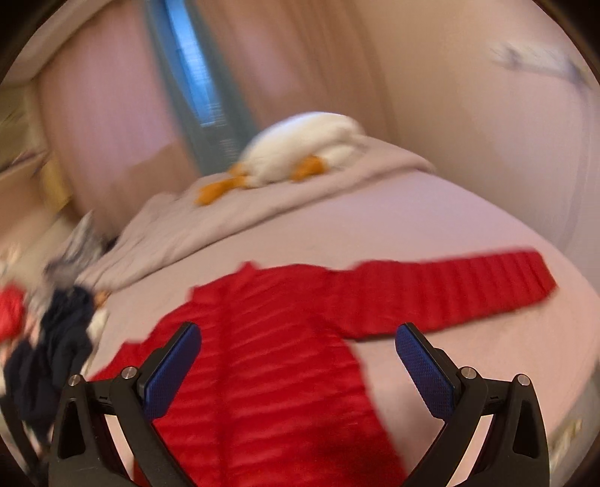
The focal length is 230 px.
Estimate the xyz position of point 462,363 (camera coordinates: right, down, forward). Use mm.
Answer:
(218, 141, 230)

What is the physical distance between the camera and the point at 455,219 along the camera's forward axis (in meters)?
0.46

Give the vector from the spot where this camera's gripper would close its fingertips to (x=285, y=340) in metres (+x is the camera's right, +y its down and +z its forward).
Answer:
(-0.023, 0.090, 0.208)

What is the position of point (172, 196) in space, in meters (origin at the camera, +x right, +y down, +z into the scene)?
(-0.821, -0.396, 1.304)

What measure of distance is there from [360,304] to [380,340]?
63 mm

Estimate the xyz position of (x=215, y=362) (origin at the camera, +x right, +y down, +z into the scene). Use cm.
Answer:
(-14.1, 17.6, 34.2)

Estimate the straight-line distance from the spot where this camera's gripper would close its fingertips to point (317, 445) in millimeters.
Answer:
197

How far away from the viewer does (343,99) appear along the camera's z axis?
1.18m

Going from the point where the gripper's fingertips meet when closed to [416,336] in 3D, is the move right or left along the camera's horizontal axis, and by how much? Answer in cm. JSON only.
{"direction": "right", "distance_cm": 5.3}

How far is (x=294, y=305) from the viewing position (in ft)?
1.28

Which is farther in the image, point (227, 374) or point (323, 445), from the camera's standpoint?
point (227, 374)

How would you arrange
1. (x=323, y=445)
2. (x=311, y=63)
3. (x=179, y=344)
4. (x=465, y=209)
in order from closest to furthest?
1. (x=179, y=344)
2. (x=323, y=445)
3. (x=465, y=209)
4. (x=311, y=63)

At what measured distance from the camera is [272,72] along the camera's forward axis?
3.352 ft

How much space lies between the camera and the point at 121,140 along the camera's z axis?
1029mm

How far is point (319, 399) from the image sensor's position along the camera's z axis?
9.81 inches

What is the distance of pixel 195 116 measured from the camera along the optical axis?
1.07 meters

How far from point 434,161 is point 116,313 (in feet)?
5.51

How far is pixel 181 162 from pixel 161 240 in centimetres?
68.4

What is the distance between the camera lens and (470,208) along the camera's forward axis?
1.517 ft

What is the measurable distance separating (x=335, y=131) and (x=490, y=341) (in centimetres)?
75.6

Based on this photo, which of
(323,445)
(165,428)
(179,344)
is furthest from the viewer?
(165,428)

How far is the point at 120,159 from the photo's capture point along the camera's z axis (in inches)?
43.01

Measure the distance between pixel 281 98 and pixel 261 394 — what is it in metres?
1.42

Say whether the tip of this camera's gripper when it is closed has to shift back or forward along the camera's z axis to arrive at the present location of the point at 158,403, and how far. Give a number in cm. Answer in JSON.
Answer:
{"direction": "back", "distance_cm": 6.6}

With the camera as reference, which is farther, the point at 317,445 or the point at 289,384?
the point at 289,384

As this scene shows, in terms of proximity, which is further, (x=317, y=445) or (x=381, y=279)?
(x=381, y=279)

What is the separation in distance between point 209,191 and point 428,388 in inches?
42.27
